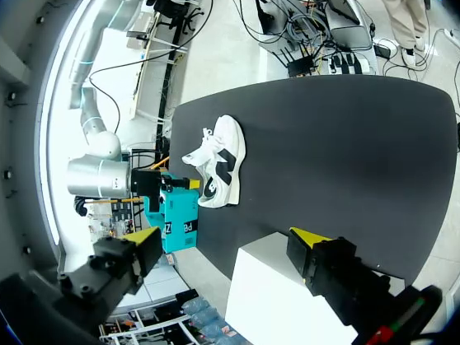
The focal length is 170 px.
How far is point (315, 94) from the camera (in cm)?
33.4
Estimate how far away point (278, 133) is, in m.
0.424
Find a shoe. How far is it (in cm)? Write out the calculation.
Location: (220, 161)
Endpoints: (205, 127), (234, 205)
Size in pixels = √((234 − 205)² + (205 − 127)²) = 83 px
Physical size ≈ 26.3 cm
Depth = focal length × physical size / size in pixels = 170 × 26.3 / 83 = 53.9 cm
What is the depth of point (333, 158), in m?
0.313
